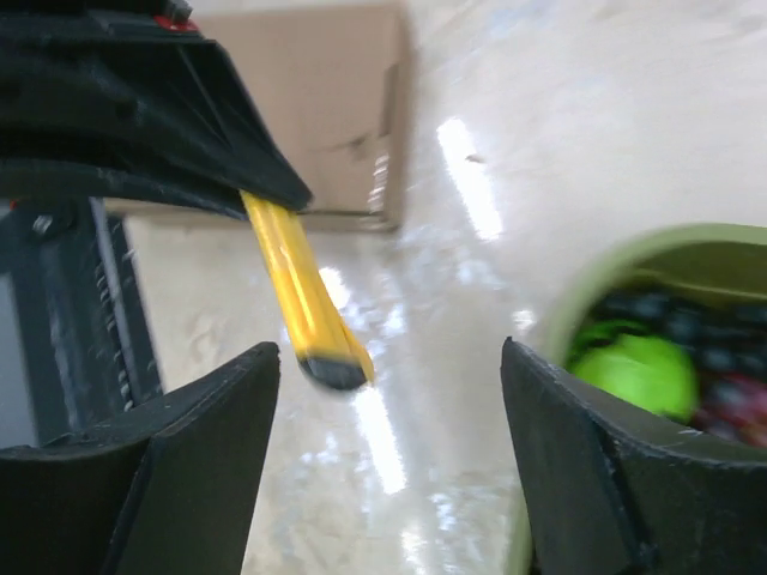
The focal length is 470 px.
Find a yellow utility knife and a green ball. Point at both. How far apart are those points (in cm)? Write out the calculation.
Yellow utility knife: pixel (328, 352), depth ≈ 18.5 cm
Green ball: pixel (642, 370), depth ≈ 27.0 cm
Gap in the image plane ≈ 17.1 cm
Depth gap = 27.0 - 18.5 = 8.5 cm
Straight-line distance = √(gap in the image plane² + depth gap²) = √(17.1² + 8.5²) = 19.1 cm
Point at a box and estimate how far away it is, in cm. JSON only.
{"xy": [324, 71], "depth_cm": 39.0}
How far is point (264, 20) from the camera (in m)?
0.41
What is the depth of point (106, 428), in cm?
8.1
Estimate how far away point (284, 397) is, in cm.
42.9
